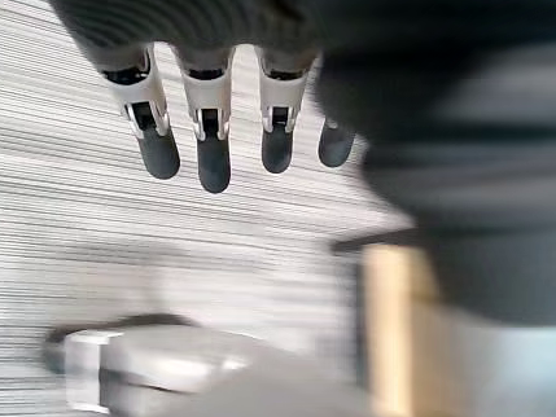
How far away does point <498, 342> sit from the point where this was shot?
Estimated at 78 mm.
From this vantage point, how far off is point <324, 104>?
Close to 66 mm.
Along the viewing direction, how far away is point <358, 337>?
It's 628 mm away.
Measure the straight-line distance from point <493, 279> to point <208, 88>.
Estimated: 98 mm.
which is deeper point <246, 220> or point <493, 279>
Looks like point <246, 220>.
Who's closer to the camera, point <410, 207> or point <208, 88>?
Point <410, 207> is nearer the lens.
Point <246, 220> is how far from point <498, 342>?
The distance is about 506 mm.
